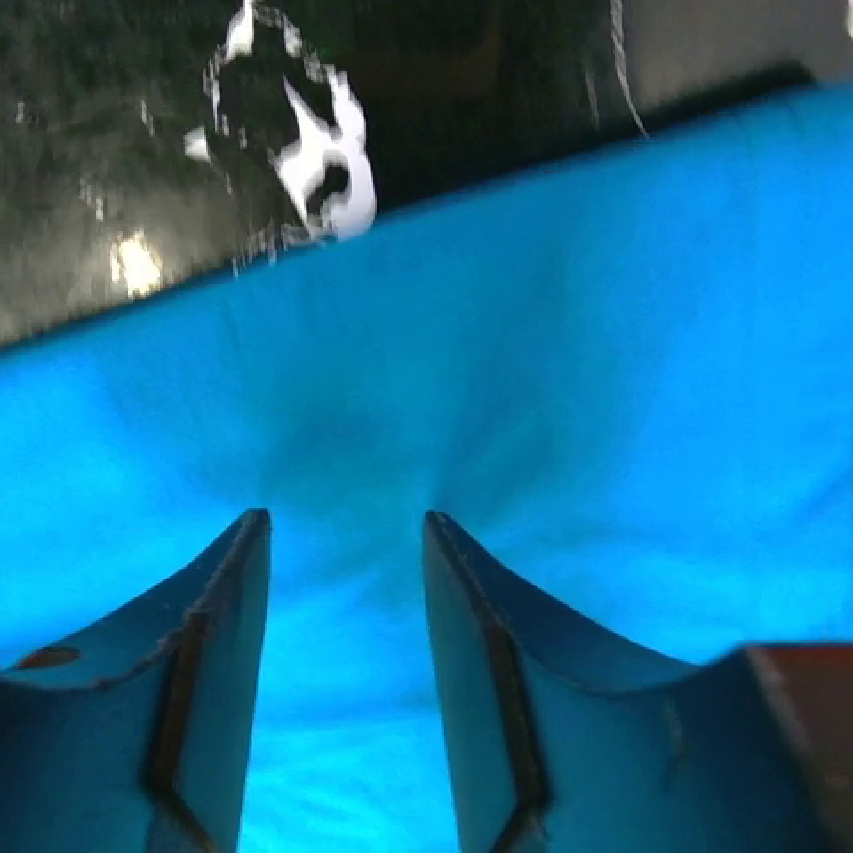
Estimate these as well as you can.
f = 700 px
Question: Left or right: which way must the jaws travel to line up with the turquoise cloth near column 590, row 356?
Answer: Right

